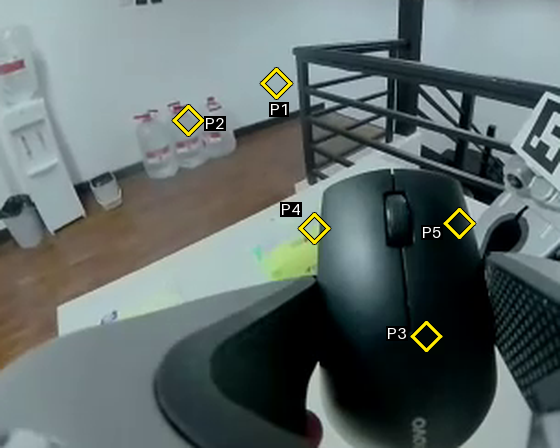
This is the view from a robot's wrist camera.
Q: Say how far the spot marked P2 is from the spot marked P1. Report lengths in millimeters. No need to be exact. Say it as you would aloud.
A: nine hundred fifty-eight millimetres
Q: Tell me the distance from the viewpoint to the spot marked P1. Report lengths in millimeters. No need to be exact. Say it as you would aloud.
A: two thousand six hundred forty-five millimetres
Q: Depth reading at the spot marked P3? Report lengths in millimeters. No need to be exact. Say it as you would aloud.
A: seventy-two millimetres
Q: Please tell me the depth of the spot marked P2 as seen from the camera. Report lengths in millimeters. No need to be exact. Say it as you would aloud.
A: two thousand three hundred twenty-one millimetres
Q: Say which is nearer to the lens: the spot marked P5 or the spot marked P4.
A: the spot marked P5
